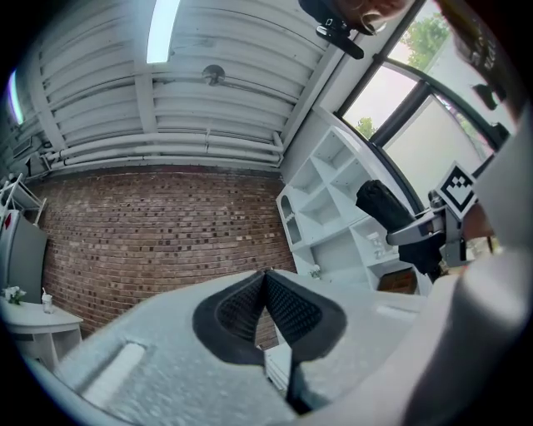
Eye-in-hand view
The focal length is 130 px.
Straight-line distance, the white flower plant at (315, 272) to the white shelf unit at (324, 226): 43.7 centimeters.
